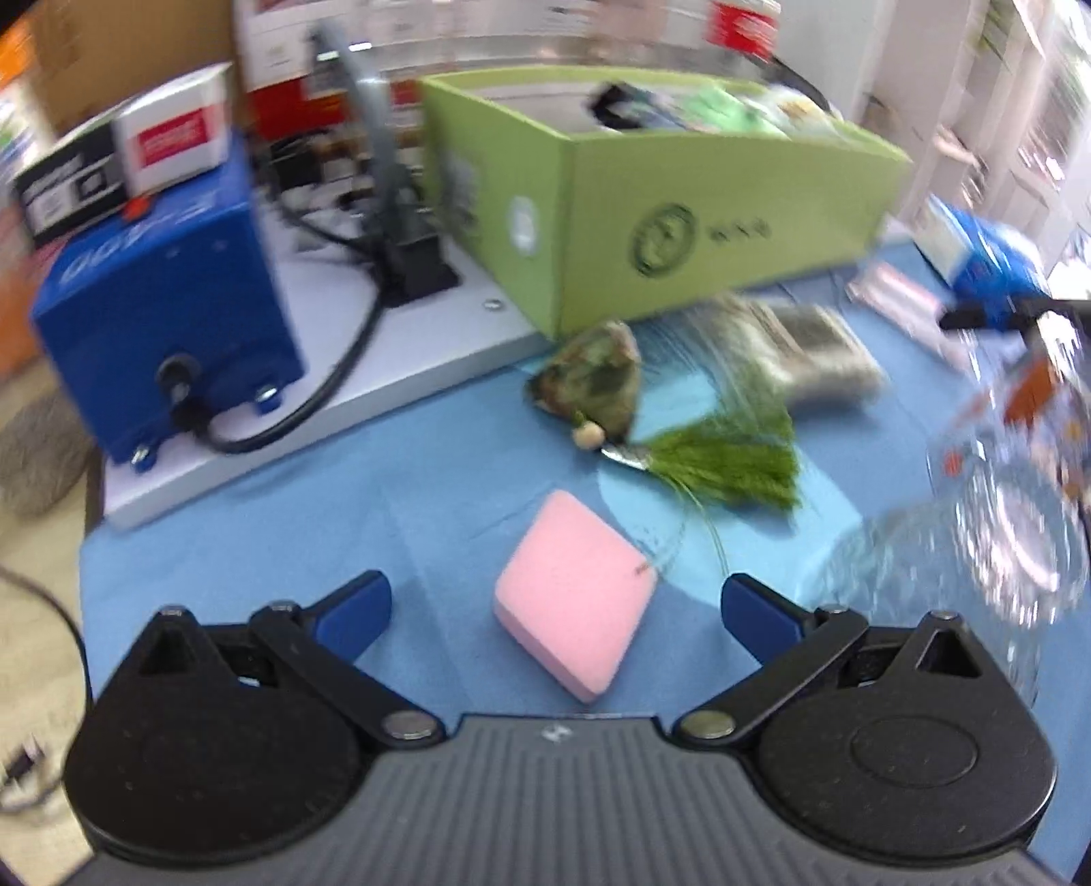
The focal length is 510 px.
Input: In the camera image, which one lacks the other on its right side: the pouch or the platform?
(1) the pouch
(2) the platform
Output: (1)
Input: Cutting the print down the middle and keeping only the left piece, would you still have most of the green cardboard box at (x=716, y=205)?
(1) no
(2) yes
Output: (1)
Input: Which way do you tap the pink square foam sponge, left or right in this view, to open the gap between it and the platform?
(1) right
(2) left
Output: (1)
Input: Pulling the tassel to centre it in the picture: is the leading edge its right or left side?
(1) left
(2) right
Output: (1)
